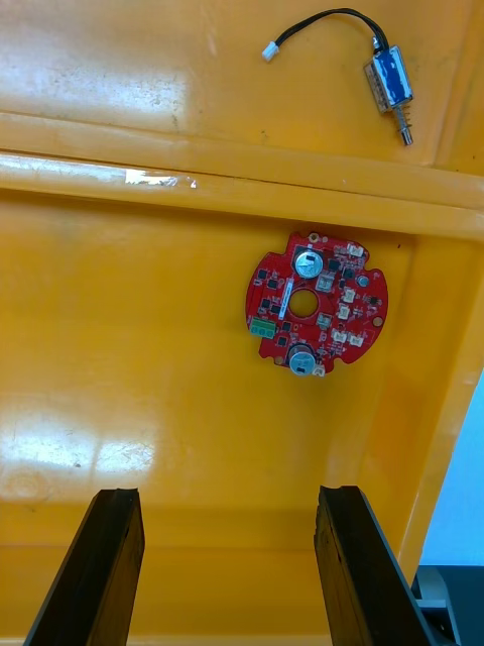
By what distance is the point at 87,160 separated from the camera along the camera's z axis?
17.2 centimetres

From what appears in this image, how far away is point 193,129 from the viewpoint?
23.1 centimetres

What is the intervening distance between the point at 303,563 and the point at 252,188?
0.993ft

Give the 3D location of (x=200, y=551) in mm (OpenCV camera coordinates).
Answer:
(-26, 193, 319)

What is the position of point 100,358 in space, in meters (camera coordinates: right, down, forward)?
(-0.090, 0.031, 0.268)

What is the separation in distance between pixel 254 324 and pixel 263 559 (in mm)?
204

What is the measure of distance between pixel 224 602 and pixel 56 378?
20.1 centimetres

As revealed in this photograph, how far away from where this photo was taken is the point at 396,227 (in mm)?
191

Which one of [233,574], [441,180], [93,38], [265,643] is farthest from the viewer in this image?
[233,574]

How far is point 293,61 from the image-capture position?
0.733 ft

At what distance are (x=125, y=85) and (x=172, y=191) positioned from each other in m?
0.09

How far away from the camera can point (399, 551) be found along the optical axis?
0.847 ft

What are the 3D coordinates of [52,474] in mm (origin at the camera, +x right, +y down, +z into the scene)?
(-134, 120, 292)

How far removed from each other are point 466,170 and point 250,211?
0.433 ft

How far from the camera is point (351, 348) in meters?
0.27

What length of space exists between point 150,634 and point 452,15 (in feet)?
1.39

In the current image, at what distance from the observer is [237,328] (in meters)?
0.27

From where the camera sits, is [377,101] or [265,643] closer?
[377,101]

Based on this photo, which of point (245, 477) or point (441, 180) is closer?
point (441, 180)

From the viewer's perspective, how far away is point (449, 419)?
0.23m

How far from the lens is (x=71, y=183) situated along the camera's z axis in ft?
0.57

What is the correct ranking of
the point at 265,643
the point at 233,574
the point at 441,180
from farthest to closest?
the point at 233,574
the point at 265,643
the point at 441,180

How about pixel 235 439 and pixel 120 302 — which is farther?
pixel 235 439
